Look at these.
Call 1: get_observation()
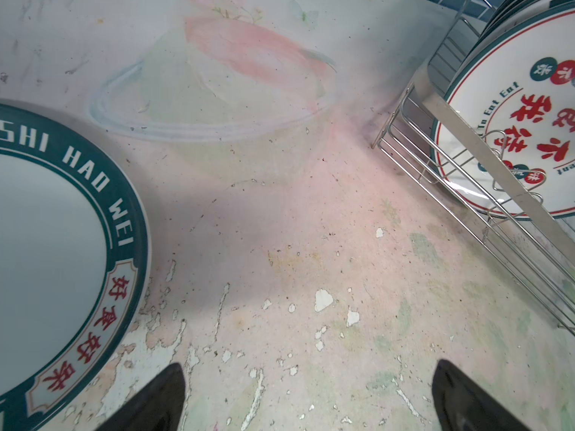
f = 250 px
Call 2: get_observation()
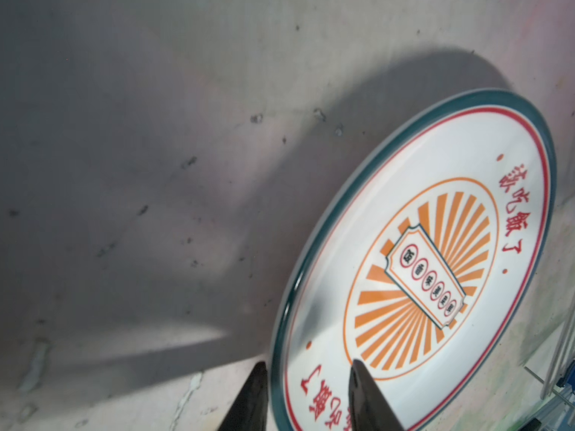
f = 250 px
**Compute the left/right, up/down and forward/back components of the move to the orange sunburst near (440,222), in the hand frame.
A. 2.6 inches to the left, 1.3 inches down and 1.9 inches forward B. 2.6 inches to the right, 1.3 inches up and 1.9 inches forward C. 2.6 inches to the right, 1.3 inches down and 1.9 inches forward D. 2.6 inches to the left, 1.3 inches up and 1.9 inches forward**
B

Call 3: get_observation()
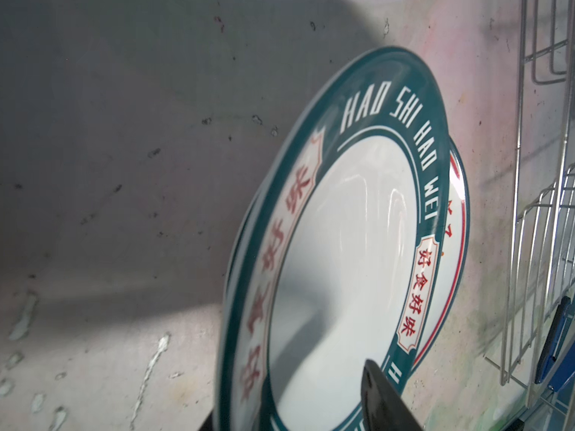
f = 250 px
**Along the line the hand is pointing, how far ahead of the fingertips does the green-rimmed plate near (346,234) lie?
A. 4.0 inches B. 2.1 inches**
B

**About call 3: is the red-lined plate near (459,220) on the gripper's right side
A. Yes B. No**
A

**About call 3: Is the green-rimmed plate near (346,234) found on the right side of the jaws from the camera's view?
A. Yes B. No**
A

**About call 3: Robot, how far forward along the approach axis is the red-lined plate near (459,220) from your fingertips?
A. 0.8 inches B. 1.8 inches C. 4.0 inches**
C

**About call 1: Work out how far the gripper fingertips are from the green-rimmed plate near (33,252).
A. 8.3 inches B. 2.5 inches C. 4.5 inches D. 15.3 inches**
A

